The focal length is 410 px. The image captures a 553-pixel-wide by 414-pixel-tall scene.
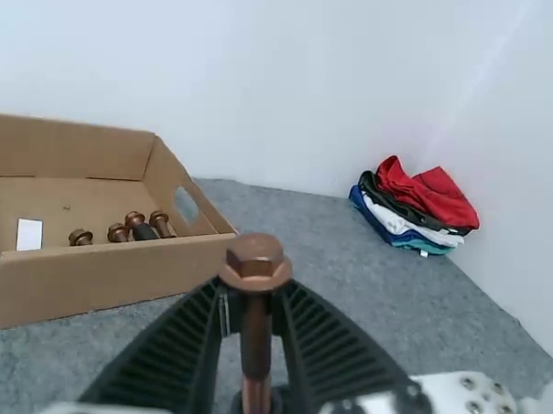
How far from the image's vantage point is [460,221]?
73.6cm

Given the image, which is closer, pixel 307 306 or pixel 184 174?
pixel 307 306

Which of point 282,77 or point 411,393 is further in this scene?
point 282,77

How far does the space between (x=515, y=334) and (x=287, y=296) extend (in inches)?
25.46

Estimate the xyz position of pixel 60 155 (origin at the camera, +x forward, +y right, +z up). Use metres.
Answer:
(0.429, -0.222, 0.053)

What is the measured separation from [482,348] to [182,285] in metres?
0.415

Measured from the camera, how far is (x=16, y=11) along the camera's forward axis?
38.7 centimetres

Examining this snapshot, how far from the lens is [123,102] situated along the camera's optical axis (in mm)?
485

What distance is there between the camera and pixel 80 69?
0.443 m

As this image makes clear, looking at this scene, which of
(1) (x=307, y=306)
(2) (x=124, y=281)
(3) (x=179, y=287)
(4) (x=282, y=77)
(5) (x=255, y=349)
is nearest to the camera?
(1) (x=307, y=306)

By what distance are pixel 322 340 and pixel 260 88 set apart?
503 mm

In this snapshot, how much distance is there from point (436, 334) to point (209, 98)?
1.373 feet

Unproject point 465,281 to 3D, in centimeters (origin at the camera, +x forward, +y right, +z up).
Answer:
(71.1, 32.5, -12.9)

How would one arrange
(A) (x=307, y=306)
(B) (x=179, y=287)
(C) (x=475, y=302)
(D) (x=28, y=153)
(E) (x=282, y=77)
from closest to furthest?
(A) (x=307, y=306), (B) (x=179, y=287), (D) (x=28, y=153), (E) (x=282, y=77), (C) (x=475, y=302)

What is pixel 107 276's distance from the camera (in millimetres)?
311

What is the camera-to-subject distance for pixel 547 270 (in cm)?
65.2

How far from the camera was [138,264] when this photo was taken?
1.064 ft

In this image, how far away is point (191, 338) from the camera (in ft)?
0.324

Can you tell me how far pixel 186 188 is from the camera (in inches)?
17.40

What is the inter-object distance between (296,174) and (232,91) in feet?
0.646

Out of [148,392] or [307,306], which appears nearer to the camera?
[148,392]

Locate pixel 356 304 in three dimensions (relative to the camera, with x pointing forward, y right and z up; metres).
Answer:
(0.499, 0.097, -0.119)

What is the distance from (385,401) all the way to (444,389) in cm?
1.3
